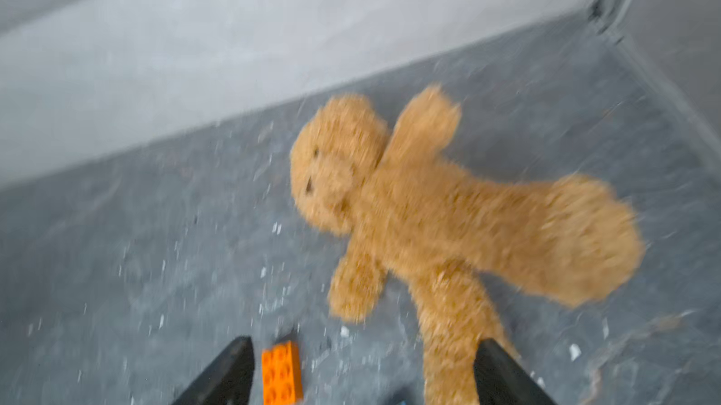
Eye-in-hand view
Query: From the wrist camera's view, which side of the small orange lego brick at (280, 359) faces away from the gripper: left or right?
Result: Left
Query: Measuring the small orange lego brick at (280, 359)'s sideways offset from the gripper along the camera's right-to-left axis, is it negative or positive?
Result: Positive
